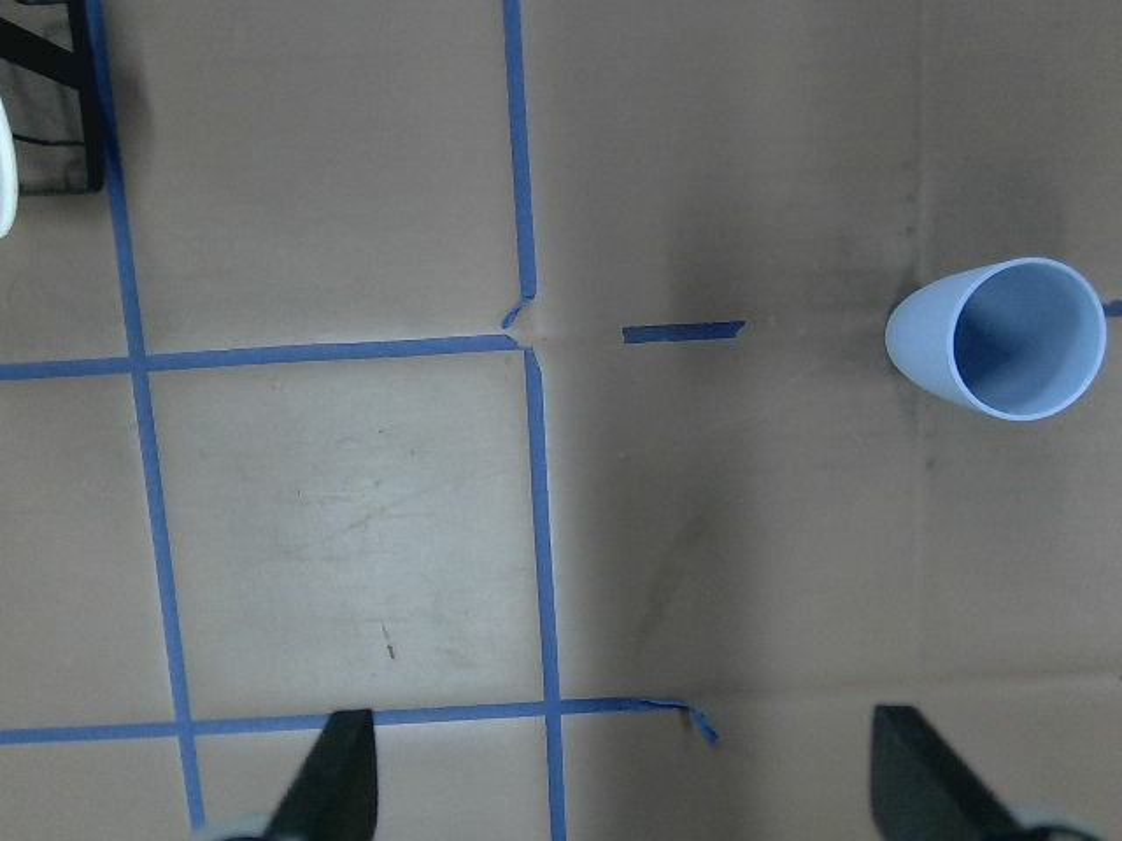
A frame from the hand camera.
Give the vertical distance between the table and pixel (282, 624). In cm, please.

about 0.0 cm

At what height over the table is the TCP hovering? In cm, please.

about 34.7 cm

